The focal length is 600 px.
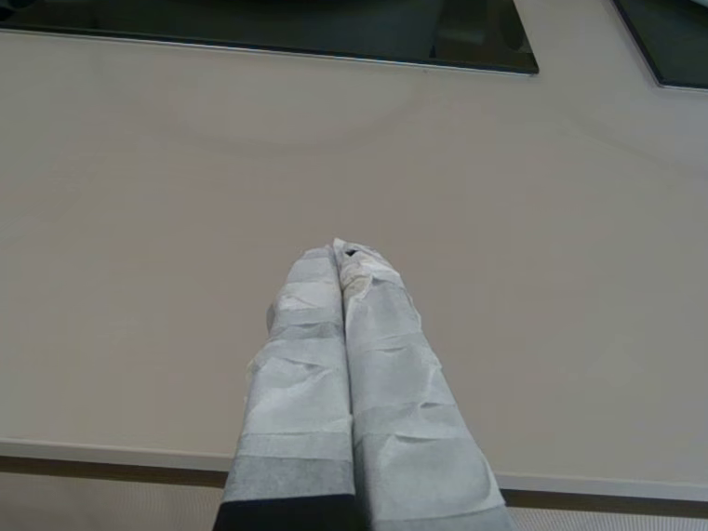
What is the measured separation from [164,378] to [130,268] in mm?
57

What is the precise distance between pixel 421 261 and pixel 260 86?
5.74 inches

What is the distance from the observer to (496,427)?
0.751 feet

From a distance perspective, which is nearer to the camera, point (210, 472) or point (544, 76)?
point (210, 472)

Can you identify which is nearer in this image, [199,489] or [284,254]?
[199,489]

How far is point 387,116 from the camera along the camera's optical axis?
0.34 meters

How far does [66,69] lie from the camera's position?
0.33 m

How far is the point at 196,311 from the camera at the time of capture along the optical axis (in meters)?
0.24

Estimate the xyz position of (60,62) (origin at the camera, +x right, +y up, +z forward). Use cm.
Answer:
(-16.8, 11.7, 33.1)

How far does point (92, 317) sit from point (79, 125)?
124 millimetres

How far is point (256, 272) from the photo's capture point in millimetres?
258

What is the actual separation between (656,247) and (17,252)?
0.970 ft

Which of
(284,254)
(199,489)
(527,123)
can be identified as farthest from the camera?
(527,123)

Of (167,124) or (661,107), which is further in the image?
(661,107)

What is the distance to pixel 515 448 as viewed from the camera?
0.23 metres

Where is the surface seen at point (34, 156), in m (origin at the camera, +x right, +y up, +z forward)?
(-0.158, 0.054, 0.283)

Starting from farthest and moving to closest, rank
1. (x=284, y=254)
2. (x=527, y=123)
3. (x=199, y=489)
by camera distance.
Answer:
(x=527, y=123)
(x=284, y=254)
(x=199, y=489)

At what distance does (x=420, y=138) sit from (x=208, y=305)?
0.15 meters

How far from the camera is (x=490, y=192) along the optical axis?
1.019ft

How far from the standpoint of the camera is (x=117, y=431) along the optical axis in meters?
0.20

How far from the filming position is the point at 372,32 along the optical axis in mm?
388

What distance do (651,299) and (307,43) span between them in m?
0.24

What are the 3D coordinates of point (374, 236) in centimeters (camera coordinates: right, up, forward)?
(0.9, 1.3, 28.2)
